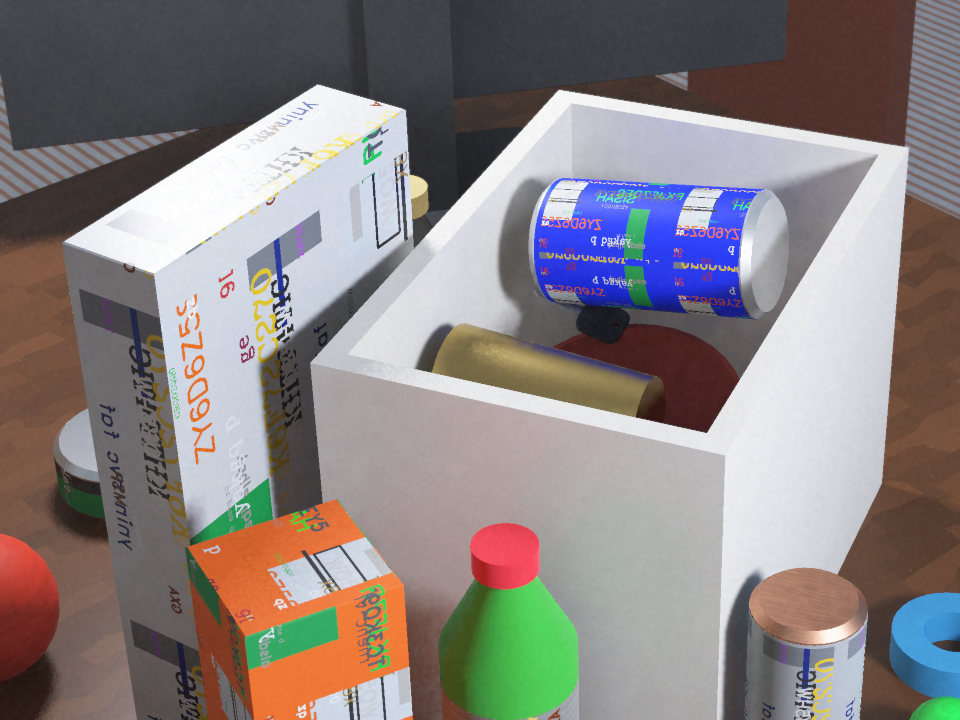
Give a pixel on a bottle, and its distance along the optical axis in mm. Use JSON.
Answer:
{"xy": [508, 638], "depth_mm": 962}

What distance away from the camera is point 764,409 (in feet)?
3.257

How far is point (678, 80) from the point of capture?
383.0 centimetres

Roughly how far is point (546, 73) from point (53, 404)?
420mm

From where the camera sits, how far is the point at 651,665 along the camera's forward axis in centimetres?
102.6

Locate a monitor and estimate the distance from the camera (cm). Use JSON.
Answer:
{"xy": [353, 50], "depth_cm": 151.3}

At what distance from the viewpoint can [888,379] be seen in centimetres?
124.8

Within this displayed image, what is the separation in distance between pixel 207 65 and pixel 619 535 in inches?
24.70

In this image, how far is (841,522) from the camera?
1.205 m

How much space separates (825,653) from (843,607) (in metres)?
0.024

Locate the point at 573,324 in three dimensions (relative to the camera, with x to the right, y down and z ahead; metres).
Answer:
(0.055, -0.021, 1.308)

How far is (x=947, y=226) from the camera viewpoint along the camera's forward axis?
1.540 metres

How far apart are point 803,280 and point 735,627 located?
0.170 meters

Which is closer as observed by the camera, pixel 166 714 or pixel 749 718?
pixel 749 718

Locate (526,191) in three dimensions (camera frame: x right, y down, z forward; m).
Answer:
(0.025, -0.091, 1.193)

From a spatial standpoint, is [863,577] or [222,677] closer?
[222,677]

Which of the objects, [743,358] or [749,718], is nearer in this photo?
[749,718]

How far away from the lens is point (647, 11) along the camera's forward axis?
5.055 ft

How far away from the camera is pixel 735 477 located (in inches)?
38.14
